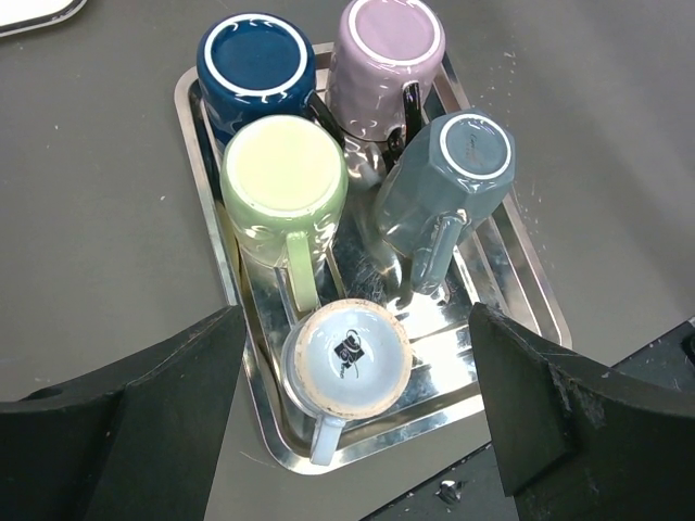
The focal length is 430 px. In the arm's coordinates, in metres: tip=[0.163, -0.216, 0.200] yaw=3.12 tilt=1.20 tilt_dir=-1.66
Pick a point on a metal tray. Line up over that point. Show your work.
Metal tray: pixel (495, 270)
Going straight down, the gripper lands at: (328, 348)
Offset right in the image ≈ 0.152 m
Offset up in the image ≈ 0.080 m
Image right, in the arm's axes = (cos(yaw), sin(yaw)) = (cos(3.12), sin(3.12)) = (-1.000, 0.022)
Image up, in the arm's axes = (-sin(yaw), cos(yaw)) = (-0.022, -1.000)
Move = offset right × image right + offset up × image up = 0.152 × (-1.000, 0.022) + 0.080 × (-0.022, -1.000) = (-0.154, -0.077) m
Goal = tip + move = (0.163, -0.216) + (-0.154, -0.077) = (0.009, -0.293) m
Distance to move = √((-0.154)² + (-0.077)²) = 0.172 m
Lined up to begin with (within 0.02 m)? 0.172 ≥ 0.02, so no
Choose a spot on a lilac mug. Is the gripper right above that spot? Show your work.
Lilac mug: pixel (389, 43)
Going straight down, the gripper lands at: (328, 348)
Offset right in the image ≈ 0.039 m
Offset up in the image ≈ 0.222 m
Image right, in the arm's axes = (cos(yaw), sin(yaw)) = (cos(3.12), sin(3.12)) = (-1.000, 0.022)
Image up, in the arm's axes = (-sin(yaw), cos(yaw)) = (-0.022, -1.000)
Move = offset right × image right + offset up × image up = 0.039 × (-1.000, 0.022) + 0.222 × (-0.022, -1.000) = (-0.044, -0.221) m
Goal = tip + move = (0.163, -0.216) + (-0.044, -0.221) = (0.119, -0.437) m
Distance to move = √((-0.044)² + (-0.221)²) = 0.225 m
Lined up (within 0.02 m)? 0.225 ≥ 0.02, so no
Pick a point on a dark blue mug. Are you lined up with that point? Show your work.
Dark blue mug: pixel (256, 60)
Going straight down, the gripper lands at: (328, 348)
Offset right in the image ≈ -0.055 m
Offset up in the image ≈ 0.195 m
Image right, in the arm's axes = (cos(yaw), sin(yaw)) = (cos(3.12), sin(3.12)) = (-1.000, 0.022)
Image up, in the arm's axes = (-sin(yaw), cos(yaw)) = (-0.022, -1.000)
Move = offset right × image right + offset up × image up = -0.055 × (-1.000, 0.022) + 0.195 × (-0.022, -1.000) = (0.051, -0.196) m
Goal = tip + move = (0.163, -0.216) + (0.051, -0.196) = (0.214, -0.412) m
Distance to move = √(0.051² + (-0.196)²) = 0.203 m
Lined up (within 0.02 m)? 0.203 ≥ 0.02, so no
